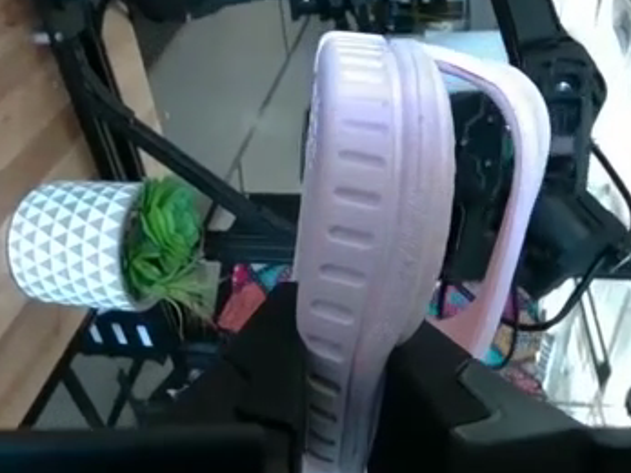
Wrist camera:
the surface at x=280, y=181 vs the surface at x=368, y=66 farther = the surface at x=280, y=181
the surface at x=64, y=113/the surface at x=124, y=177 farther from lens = the surface at x=124, y=177
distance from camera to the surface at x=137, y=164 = 0.771 metres
